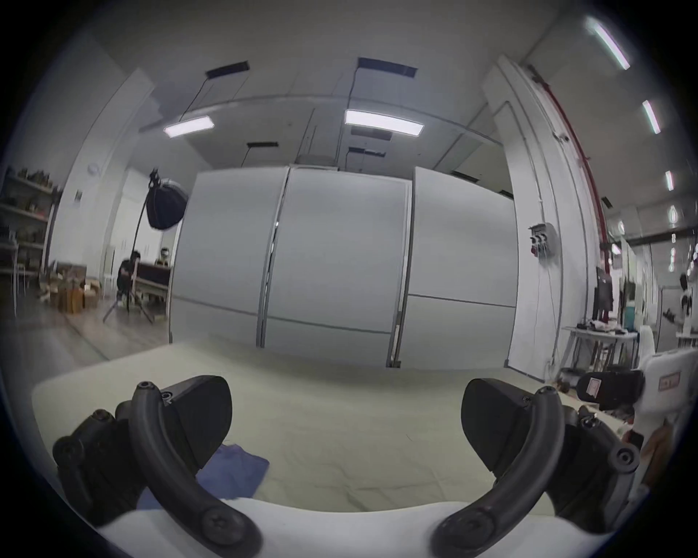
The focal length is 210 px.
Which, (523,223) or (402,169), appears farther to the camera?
(402,169)

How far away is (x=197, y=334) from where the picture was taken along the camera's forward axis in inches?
55.48

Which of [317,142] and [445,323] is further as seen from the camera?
[317,142]

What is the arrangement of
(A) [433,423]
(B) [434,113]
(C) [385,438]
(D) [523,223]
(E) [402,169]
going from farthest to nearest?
(E) [402,169], (B) [434,113], (D) [523,223], (A) [433,423], (C) [385,438]

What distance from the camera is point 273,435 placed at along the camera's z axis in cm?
41.4

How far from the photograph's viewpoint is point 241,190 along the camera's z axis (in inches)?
58.64

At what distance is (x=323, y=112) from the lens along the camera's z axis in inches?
174.49

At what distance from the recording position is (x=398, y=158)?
6288 mm

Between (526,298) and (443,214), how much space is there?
5.560 feet

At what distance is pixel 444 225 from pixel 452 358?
3.617 ft

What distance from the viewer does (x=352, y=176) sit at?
154.7 centimetres

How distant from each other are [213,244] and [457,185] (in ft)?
7.134

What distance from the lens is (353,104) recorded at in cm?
306.3

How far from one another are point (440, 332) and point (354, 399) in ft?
3.531

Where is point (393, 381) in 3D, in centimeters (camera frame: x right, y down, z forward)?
(20.8, 48.3, 88.8)

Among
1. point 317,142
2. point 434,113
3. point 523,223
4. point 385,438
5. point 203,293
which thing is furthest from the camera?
point 317,142

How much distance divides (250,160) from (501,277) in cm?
886.5

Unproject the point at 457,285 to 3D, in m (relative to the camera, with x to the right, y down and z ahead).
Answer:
(0.878, 0.047, 1.530)

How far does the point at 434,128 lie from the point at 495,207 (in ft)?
15.443

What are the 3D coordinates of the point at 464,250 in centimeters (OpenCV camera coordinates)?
(96.5, -24.4, 155.2)

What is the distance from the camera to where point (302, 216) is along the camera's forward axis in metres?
1.509

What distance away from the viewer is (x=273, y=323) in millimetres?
1456

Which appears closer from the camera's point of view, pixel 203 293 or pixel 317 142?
pixel 203 293
